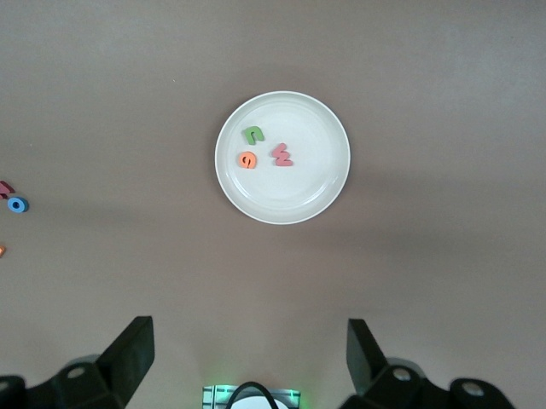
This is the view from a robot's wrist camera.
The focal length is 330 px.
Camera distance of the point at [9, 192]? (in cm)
That's 50.6 cm.

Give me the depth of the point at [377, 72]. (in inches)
The point at [377, 72] sits about 18.4 in away.

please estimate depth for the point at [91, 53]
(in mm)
Close to 450 mm.

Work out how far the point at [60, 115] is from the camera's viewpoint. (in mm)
Close to 476 mm.

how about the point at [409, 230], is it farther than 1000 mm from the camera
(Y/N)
N

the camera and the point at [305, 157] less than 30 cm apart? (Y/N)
N

